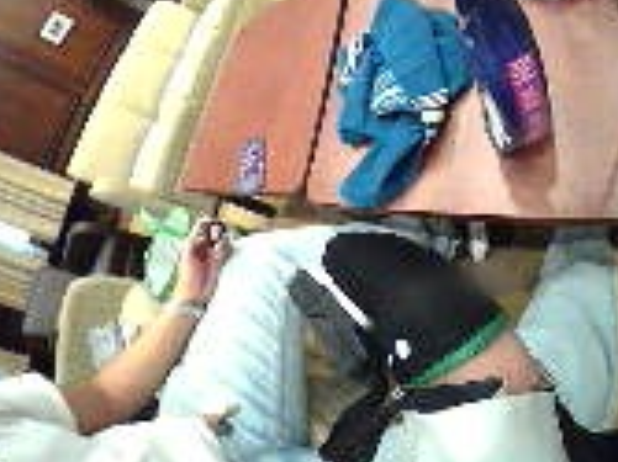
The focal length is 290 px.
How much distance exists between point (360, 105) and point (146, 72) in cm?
163.6

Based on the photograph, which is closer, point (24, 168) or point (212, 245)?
point (212, 245)

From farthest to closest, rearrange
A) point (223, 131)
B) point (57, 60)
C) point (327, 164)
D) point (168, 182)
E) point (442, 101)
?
point (57, 60) → point (168, 182) → point (223, 131) → point (327, 164) → point (442, 101)

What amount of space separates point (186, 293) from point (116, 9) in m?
3.46

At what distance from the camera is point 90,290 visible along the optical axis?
882mm

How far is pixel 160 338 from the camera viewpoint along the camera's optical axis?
44.4 cm

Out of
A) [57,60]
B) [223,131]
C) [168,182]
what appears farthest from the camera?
[57,60]

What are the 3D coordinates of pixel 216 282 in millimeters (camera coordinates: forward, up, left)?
(527, -102, 169)

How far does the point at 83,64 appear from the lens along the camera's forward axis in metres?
2.04

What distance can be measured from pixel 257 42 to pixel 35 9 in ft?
10.13

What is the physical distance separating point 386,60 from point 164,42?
1777mm

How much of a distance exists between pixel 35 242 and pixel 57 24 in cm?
230.0

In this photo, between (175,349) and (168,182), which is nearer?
(175,349)

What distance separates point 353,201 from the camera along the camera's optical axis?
45.3 cm

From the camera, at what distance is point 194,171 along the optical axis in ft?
3.12

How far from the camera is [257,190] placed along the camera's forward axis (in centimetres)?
65.8

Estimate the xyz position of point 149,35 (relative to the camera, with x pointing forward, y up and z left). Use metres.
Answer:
(1.390, 1.250, 1.036)

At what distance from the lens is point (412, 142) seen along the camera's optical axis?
375mm

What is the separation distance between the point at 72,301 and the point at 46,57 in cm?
281.0

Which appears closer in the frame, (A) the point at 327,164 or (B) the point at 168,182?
(A) the point at 327,164

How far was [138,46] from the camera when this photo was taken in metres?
1.36

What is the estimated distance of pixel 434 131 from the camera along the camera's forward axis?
0.38 meters

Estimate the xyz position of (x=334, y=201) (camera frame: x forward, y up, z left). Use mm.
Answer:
(501, 51, -46)
